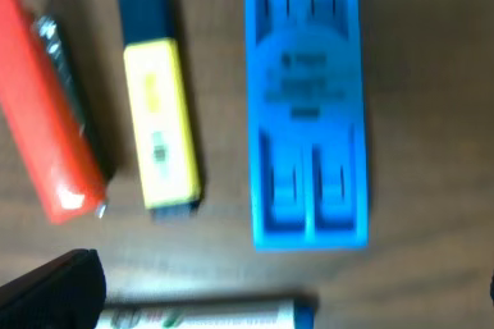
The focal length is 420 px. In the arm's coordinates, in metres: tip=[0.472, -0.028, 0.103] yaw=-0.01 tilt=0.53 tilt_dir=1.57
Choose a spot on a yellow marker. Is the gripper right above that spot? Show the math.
Yellow marker: pixel (164, 145)
Spot straight below the gripper: (294, 224)
Gap right in the picture ≈ -0.060 m
Gap up in the picture ≈ 0.035 m
Picture right, in the arm's axes = (cos(yaw), sin(yaw)) = (cos(-0.01), sin(-0.01)) = (1.000, -0.010)
Picture up, in the arm's axes = (-sin(yaw), cos(yaw)) = (0.010, 1.000)
Move = gap right × picture right + gap up × picture up = -0.060 × (1.000, -0.010) + 0.035 × (0.010, 1.000) = (-0.060, 0.036) m
New position = tip + move = (0.472, -0.028) + (-0.060, 0.036) = (0.412, 0.008) m
Distance to move = √((-0.060)² + 0.036²) = 0.070 m
Lined up (within 0.02 m)? 0.070 ≥ 0.02, so no
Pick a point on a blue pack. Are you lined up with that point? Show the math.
Blue pack: pixel (303, 46)
Spot straight below the gripper: (294, 224)
Gap right in the picture ≈ 0.003 m
Gap up in the picture ≈ 0.079 m
Picture right, in the arm's axes = (cos(yaw), sin(yaw)) = (cos(-0.01), sin(-0.01)) = (1.000, -0.010)
Picture up, in the arm's axes = (-sin(yaw), cos(yaw)) = (0.010, 1.000)
Move = gap right × picture right + gap up × picture up = 0.003 × (1.000, -0.010) + 0.079 × (0.010, 1.000) = (0.004, 0.079) m
New position = tip + move = (0.472, -0.028) + (0.004, 0.079) = (0.476, 0.051) m
Distance to move = √(0.004² + 0.079²) = 0.079 m
Lined up (within 0.02 m)? 0.079 ≥ 0.02, so no
